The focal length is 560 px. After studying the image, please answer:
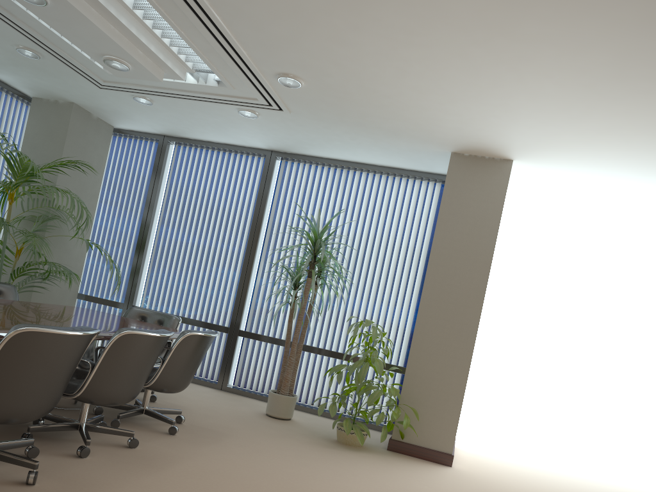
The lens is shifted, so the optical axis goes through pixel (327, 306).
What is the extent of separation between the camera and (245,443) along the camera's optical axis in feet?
15.5

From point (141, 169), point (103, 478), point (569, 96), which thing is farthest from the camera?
point (141, 169)

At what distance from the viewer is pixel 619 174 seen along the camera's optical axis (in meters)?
5.28

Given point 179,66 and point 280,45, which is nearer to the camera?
point 280,45

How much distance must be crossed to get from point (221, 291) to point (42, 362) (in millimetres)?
4350

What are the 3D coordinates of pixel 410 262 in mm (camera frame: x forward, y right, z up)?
(6679, 981, 510)

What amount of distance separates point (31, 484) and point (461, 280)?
13.2ft

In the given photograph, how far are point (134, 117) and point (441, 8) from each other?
4.73 m

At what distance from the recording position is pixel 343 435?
5.44 metres

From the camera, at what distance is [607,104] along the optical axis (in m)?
3.95

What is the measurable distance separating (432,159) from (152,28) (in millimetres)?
3054

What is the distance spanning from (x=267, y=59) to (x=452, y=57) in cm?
147

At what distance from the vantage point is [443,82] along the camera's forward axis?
4142 millimetres

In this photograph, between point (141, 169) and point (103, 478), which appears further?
point (141, 169)

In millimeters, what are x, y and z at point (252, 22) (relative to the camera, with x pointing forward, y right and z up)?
(3852, -518, 1932)

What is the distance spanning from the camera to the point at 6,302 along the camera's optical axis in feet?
15.3

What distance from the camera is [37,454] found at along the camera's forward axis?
338cm

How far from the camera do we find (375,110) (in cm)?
497

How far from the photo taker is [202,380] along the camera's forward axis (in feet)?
23.2

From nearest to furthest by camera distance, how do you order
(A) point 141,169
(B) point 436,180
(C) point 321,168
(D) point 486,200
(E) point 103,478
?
(E) point 103,478 → (D) point 486,200 → (B) point 436,180 → (C) point 321,168 → (A) point 141,169

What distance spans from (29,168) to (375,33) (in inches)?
139

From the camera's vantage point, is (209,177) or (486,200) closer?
(486,200)

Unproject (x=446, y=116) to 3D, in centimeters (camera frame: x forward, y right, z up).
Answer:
(477, 100, 160)
